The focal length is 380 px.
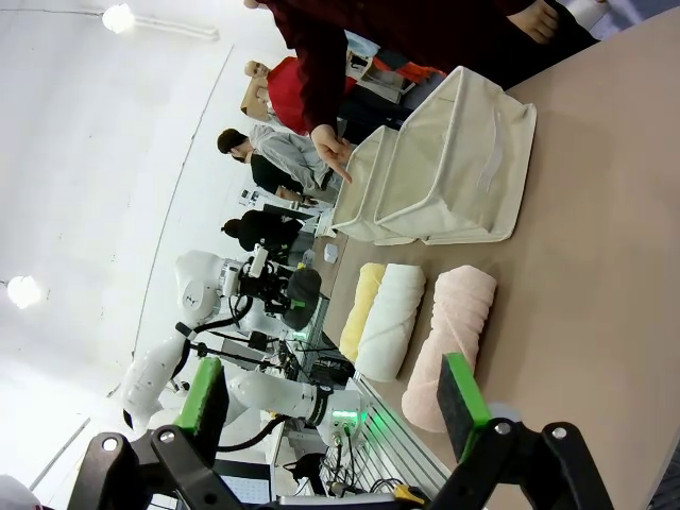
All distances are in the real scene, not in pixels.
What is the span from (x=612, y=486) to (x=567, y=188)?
1.095 feet

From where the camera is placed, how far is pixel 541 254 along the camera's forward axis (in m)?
0.425

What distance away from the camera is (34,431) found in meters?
2.532

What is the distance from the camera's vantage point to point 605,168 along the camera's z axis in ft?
1.145

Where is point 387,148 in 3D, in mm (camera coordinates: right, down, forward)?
(95, -233, 756)

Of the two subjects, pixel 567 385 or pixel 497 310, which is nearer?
pixel 567 385

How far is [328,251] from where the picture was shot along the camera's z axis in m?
2.357

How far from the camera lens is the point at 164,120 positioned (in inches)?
179.08

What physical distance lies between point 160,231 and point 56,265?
1.615 m

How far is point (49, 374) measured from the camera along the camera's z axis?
3.719m

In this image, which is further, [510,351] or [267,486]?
[267,486]

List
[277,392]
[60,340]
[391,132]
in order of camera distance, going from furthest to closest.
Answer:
1. [60,340]
2. [277,392]
3. [391,132]

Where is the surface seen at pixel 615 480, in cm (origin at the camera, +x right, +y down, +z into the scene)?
(23.5, 18.7, 22.7)

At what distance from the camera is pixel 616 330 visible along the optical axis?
288mm

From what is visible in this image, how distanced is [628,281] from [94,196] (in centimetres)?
545.3

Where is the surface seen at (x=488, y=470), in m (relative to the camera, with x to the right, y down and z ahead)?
(0.035, 0.050, 0.078)

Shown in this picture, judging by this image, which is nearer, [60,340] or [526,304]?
[526,304]

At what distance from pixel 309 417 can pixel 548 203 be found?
941 mm

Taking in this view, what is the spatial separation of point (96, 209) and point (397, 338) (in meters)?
5.056

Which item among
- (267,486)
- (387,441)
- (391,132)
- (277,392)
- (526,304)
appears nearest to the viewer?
(526,304)

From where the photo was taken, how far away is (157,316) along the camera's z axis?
4654 millimetres

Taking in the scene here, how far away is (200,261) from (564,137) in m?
0.861

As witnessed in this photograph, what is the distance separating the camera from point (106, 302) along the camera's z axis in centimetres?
444.7
